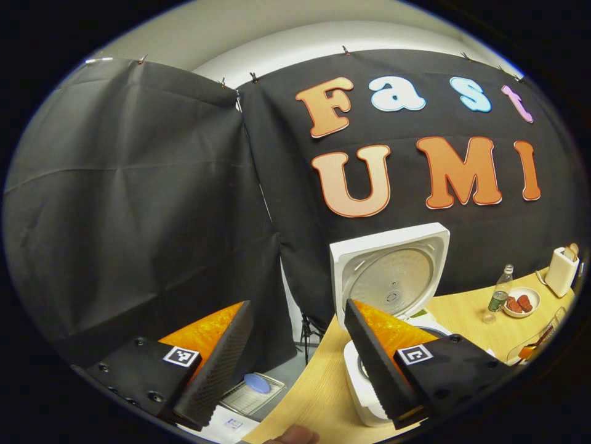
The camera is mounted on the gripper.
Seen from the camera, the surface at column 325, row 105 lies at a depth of 74 centimeters.
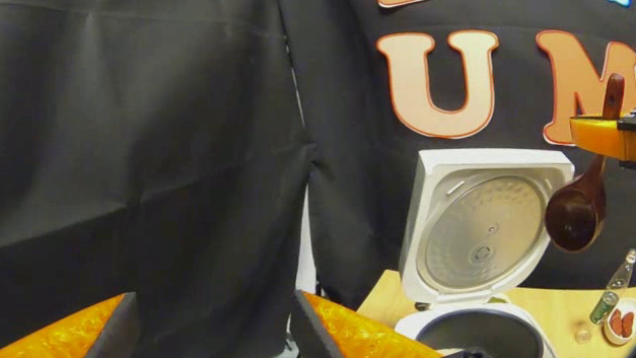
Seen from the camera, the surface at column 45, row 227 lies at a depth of 35 centimeters.
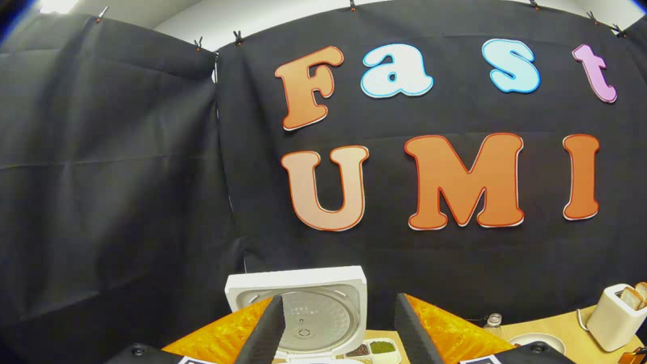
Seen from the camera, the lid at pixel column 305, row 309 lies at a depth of 39 centimeters.
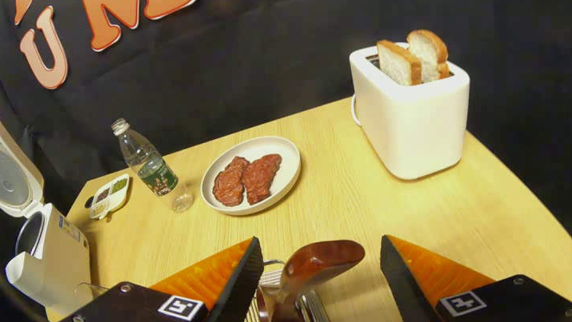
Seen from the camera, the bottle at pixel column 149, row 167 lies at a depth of 41 centimeters.
